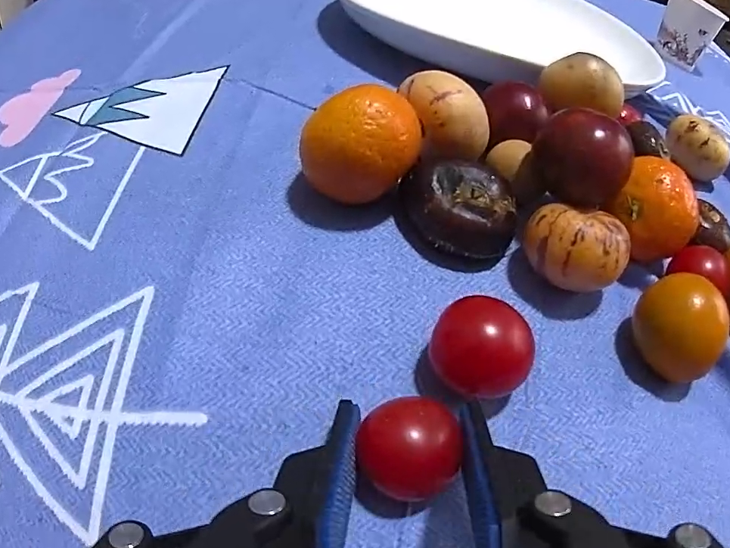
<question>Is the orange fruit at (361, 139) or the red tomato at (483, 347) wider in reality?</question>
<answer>the orange fruit</answer>
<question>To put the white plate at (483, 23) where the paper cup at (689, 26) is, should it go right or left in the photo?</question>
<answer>right</answer>
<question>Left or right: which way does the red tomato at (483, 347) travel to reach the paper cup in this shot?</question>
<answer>right</answer>
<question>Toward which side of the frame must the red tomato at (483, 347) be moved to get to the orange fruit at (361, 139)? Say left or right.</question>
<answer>left</answer>
